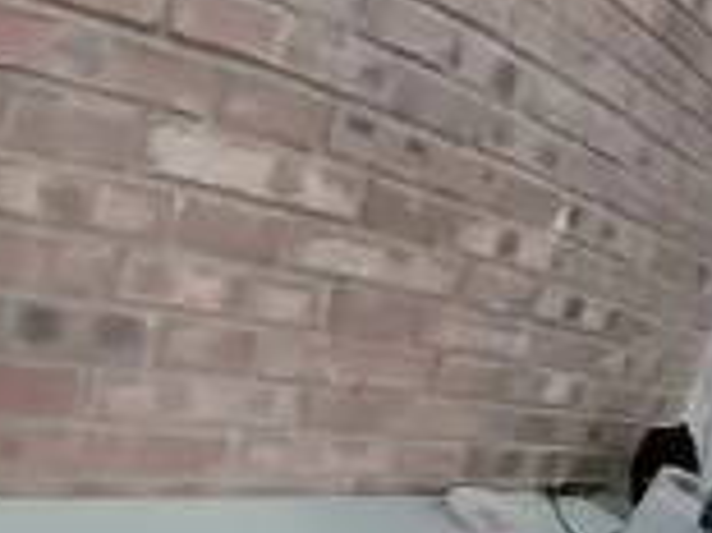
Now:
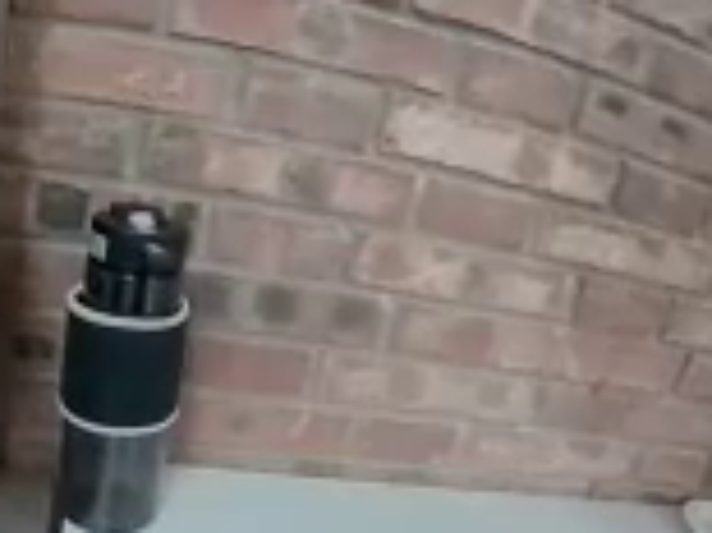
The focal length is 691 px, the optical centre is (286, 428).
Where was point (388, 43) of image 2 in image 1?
[145, 65]
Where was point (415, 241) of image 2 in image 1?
[176, 257]
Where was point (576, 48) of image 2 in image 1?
[325, 72]
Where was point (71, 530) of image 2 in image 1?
out of view
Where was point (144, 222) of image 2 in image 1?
out of view
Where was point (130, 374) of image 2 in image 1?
out of view
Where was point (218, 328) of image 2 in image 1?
out of view
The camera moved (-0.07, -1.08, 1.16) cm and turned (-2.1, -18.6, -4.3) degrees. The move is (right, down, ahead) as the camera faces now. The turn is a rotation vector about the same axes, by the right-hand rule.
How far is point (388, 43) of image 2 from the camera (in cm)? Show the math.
In image 1: (145, 65)
Lens distortion: too large to triangulate
Depth by eye: about 51.1 cm
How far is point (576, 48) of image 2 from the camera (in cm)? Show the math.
In image 1: (325, 72)
Lens distortion: too large to triangulate
Depth by eye: about 53.2 cm
